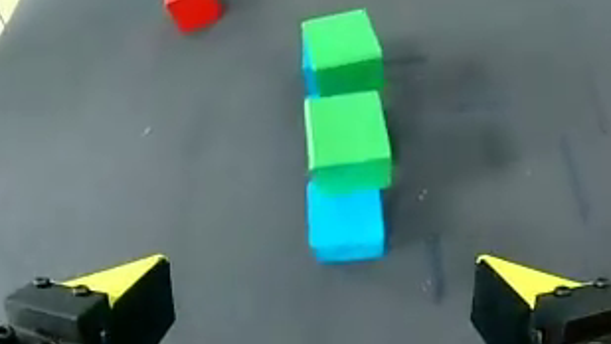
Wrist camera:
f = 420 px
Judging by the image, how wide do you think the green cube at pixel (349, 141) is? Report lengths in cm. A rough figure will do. About 3 centimeters.
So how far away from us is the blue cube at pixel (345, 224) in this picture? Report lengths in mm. About 166 millimeters.
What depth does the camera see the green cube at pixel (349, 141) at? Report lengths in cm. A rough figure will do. About 15 centimeters.
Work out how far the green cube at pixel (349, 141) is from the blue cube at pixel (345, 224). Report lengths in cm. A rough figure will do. About 4 centimeters.
